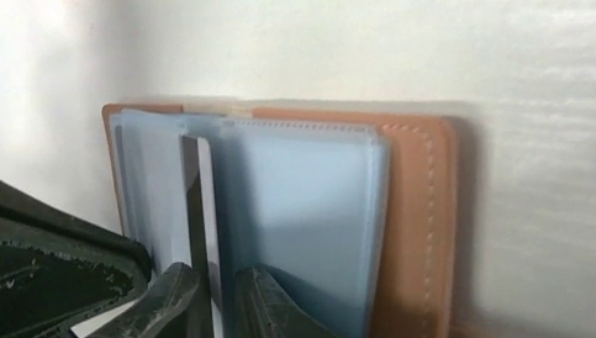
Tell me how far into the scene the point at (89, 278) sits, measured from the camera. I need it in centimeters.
17.4 cm
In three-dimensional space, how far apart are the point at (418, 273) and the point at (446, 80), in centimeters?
3.8 cm
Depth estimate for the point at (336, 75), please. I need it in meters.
0.125 m
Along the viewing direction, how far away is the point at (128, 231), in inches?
8.2 in
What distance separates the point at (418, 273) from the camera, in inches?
4.3 in
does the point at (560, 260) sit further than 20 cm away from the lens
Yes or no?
No
